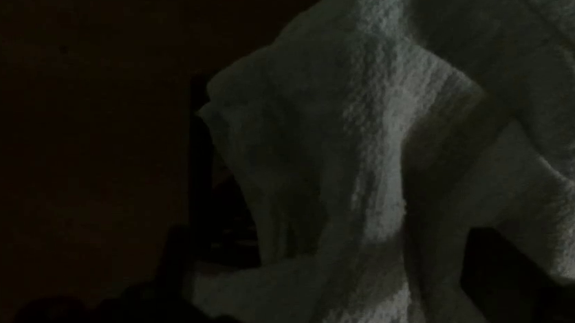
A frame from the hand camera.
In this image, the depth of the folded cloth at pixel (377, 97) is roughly 14.5 cm.
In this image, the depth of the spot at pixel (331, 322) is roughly 14.8 cm.
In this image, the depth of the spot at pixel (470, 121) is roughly 16.7 cm.
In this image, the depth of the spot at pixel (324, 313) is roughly 14.7 cm.
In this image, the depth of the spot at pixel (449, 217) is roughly 17.3 cm.
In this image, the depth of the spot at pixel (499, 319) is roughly 14.4 cm.
